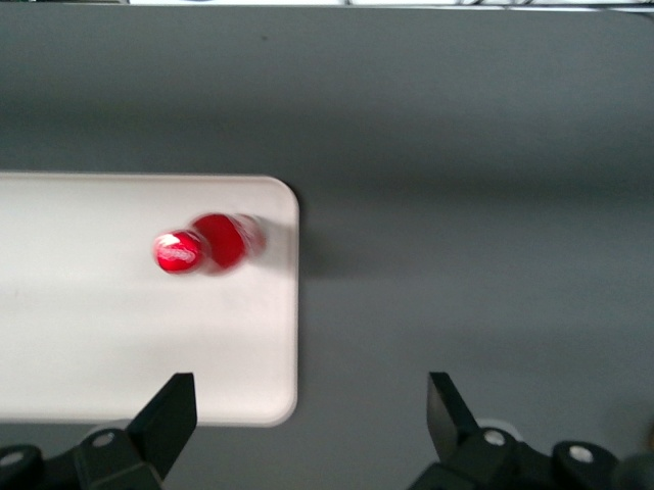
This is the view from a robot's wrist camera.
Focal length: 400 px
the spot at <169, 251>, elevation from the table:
16cm
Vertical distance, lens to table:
42cm
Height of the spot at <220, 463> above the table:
0cm
